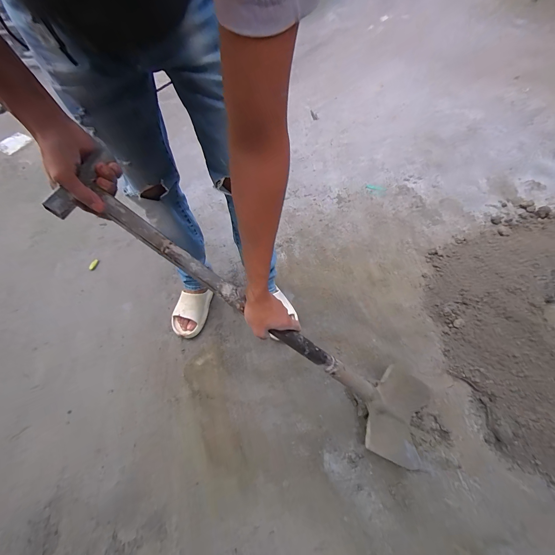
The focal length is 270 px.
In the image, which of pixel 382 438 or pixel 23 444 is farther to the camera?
pixel 23 444

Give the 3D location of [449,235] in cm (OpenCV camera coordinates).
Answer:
(68.8, -16.9, 109.2)

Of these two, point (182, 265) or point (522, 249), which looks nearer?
point (182, 265)

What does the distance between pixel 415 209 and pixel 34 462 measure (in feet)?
5.156

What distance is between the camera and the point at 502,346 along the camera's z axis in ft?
2.611

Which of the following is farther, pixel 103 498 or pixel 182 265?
pixel 103 498

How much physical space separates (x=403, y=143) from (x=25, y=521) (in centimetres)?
202.3

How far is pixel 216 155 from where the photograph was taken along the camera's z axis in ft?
1.912

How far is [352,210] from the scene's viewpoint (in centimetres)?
117.7

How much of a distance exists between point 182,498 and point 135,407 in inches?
11.20

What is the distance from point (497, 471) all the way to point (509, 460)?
1.61 inches

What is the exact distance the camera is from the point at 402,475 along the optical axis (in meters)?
0.709

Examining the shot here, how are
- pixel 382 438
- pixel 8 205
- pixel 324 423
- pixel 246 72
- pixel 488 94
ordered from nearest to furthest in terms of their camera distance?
pixel 246 72
pixel 382 438
pixel 324 423
pixel 8 205
pixel 488 94

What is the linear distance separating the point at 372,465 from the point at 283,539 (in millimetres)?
278

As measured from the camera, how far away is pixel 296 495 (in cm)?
69.1

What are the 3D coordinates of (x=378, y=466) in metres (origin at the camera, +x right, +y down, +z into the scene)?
(0.265, 0.498, 0.721)

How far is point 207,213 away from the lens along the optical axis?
1.223 metres

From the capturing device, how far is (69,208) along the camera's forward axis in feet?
1.210

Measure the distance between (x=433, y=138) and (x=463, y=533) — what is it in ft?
5.501

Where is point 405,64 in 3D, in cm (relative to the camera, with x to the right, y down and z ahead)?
(93.1, -154.5, 198.5)

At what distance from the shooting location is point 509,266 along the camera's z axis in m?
0.910

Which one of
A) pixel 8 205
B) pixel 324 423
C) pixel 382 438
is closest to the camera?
pixel 382 438

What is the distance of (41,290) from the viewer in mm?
1102
